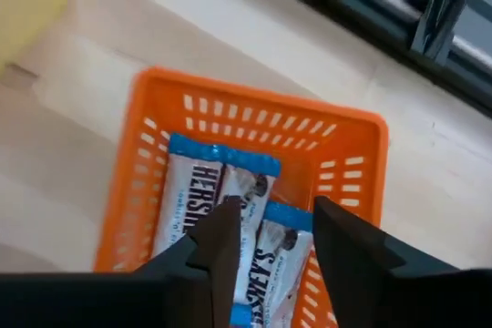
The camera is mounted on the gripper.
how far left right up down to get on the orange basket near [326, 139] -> Right by 2.7 cm, up by 1.2 cm
